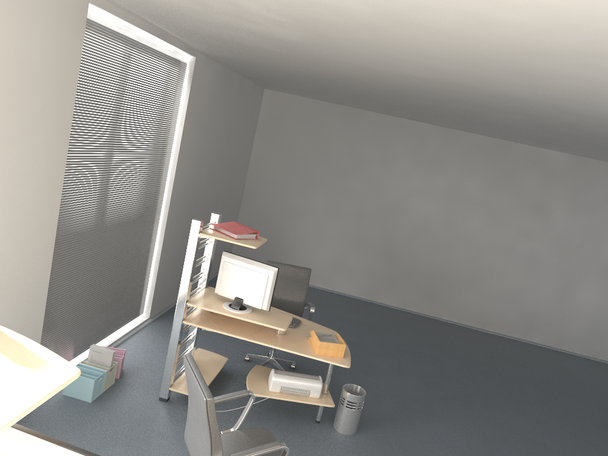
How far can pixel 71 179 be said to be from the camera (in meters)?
3.90

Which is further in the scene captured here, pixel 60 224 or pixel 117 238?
pixel 117 238

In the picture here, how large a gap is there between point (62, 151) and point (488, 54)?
9.07ft

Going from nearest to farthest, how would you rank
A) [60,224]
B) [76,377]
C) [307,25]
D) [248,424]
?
[76,377], [307,25], [60,224], [248,424]

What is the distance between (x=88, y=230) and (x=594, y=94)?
377 centimetres

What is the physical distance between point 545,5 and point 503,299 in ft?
23.6

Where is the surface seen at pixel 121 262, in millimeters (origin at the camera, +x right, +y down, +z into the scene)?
(-1750, 333, 5047)

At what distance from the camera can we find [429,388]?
5.83m

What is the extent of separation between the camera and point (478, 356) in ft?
23.7

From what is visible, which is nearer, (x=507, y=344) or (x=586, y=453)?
(x=586, y=453)

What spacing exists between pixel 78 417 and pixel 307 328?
6.41 ft

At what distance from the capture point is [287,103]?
8443mm

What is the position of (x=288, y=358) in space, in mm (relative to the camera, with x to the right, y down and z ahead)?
(-166, 1433, 5788)

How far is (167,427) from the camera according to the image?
13.3 feet

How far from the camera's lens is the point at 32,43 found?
3.06 meters

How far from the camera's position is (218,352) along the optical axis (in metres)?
5.55

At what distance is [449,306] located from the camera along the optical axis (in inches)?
334

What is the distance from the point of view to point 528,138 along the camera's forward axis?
22.6ft

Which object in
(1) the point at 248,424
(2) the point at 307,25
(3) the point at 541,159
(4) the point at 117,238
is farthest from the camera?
(3) the point at 541,159

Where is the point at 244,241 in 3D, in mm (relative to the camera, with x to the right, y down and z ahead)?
(-472, 110, 4167)

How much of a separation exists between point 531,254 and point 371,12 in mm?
6763

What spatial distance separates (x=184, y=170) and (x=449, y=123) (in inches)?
147
